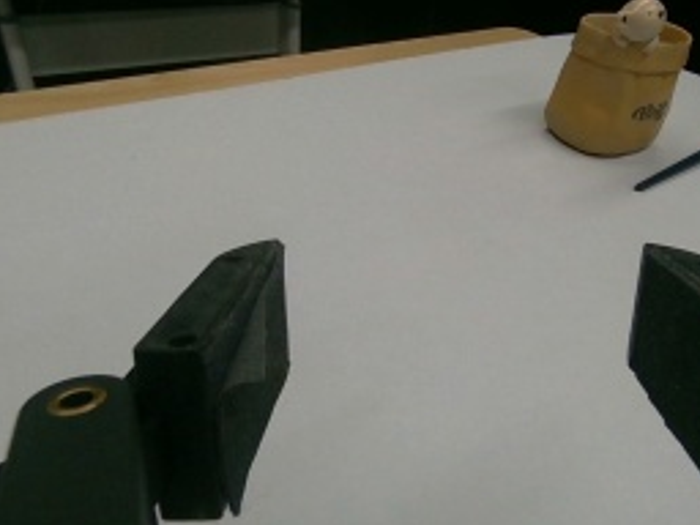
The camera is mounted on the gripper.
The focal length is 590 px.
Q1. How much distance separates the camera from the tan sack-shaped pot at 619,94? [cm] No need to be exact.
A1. 36

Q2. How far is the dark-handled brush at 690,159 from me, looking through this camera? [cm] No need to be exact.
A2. 39

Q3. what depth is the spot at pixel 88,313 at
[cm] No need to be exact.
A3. 24

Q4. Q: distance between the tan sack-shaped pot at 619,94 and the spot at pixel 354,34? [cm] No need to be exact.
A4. 164

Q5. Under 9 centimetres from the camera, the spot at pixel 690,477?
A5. no

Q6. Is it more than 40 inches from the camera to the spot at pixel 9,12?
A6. yes

